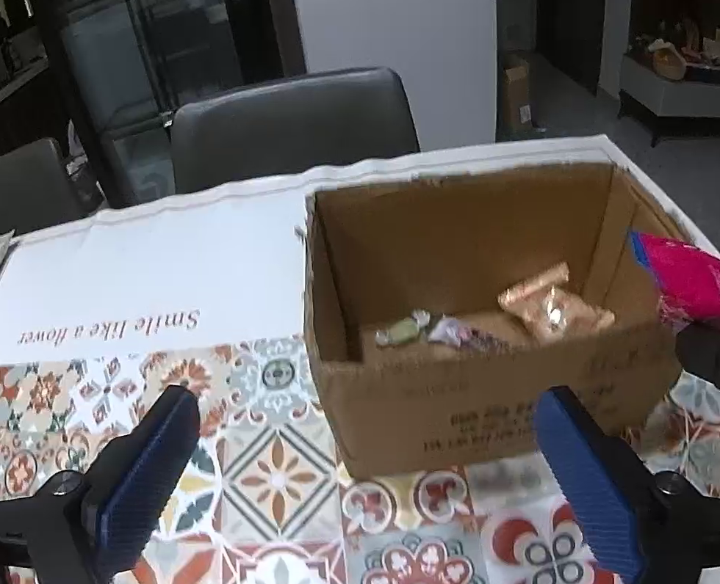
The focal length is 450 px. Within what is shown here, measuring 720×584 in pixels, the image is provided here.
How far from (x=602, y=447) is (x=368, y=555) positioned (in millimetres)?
240

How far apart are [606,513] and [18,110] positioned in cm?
256.8

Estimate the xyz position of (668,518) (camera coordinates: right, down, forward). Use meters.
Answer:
(0.058, 0.044, 0.063)

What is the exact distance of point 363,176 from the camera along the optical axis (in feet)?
1.95

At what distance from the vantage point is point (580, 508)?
0.09 m

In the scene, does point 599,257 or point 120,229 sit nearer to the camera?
point 599,257

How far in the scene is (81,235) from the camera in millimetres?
602

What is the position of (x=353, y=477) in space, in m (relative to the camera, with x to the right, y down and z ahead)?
(-0.005, 0.134, 0.307)

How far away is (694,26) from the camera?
1.66 meters

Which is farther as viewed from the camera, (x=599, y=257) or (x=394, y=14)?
(x=394, y=14)

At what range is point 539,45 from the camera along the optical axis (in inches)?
115.52

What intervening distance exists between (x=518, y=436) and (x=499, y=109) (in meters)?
1.41

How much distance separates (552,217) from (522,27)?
344.4cm

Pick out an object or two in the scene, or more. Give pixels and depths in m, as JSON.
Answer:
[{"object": "box", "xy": [490, 399], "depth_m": 0.227}, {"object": "table", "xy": [137, 274], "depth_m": 0.513}]

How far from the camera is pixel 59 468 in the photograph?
332mm

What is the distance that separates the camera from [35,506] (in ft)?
0.21

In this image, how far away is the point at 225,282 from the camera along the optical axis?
0.48m

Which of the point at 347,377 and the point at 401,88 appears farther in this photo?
the point at 401,88
